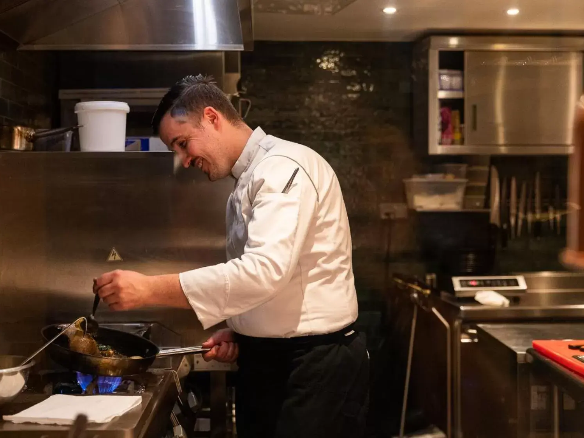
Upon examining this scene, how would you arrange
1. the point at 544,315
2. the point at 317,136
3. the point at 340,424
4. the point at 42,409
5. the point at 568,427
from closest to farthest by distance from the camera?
the point at 42,409 → the point at 340,424 → the point at 568,427 → the point at 544,315 → the point at 317,136

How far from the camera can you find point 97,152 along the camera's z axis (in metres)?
2.58

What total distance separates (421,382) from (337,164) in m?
1.36

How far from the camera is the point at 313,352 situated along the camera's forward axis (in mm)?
1903

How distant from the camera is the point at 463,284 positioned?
3.46m

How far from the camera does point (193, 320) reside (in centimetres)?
264

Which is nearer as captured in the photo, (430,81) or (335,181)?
(335,181)

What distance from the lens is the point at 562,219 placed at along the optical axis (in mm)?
4142

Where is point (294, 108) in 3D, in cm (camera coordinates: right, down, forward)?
(1, -67, 402)

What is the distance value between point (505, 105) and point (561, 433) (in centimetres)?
197

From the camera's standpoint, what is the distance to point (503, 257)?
413 cm

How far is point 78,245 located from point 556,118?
2695mm

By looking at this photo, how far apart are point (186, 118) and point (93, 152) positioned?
0.76m

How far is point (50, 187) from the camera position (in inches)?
102

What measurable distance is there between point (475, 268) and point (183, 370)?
80.0 inches

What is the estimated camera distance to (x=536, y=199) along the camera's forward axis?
4.09 metres

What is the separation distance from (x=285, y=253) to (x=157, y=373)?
1.82 feet

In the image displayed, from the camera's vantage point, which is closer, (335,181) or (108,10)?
(335,181)

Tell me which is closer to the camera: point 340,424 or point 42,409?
point 42,409

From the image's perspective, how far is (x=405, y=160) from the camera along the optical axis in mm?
4086

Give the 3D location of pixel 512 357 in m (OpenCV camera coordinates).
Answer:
(0.83, 0.53, 2.55)

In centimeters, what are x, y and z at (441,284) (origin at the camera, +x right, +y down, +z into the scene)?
(84, 37, 376)

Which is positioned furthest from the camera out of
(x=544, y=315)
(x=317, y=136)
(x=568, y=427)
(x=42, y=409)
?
(x=317, y=136)
